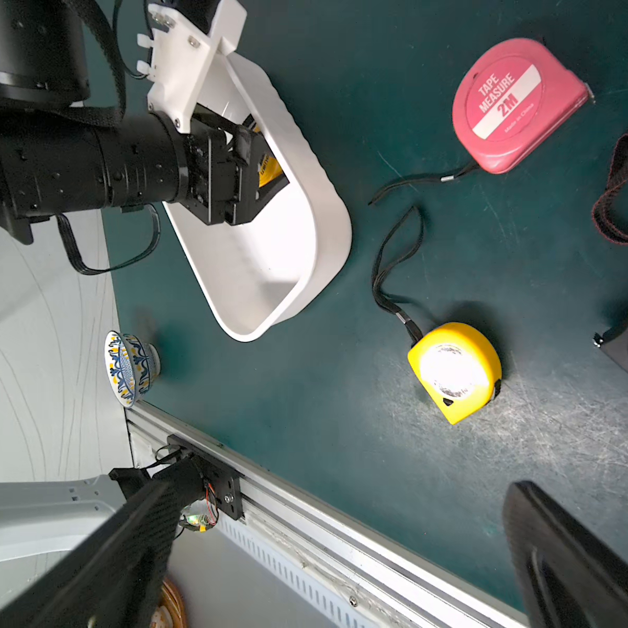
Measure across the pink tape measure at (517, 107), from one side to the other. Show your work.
Actual size ≈ 5.9 cm
Edge pixels: (476, 62), (545, 138)
Size in pixels = sqrt((545 - 476)^2 + (138 - 62)^2) = 103 px
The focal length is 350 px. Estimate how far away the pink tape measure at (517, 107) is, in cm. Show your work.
Depth = focal length * actual size / size in pixels = 350 * 5.9 / 103 = 20.0 cm
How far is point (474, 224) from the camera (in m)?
0.244
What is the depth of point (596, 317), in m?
0.208
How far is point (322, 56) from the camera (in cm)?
30.5
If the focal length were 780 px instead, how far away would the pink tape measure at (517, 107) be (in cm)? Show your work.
Depth = focal length * actual size / size in pixels = 780 * 5.9 / 103 = 44.7 cm
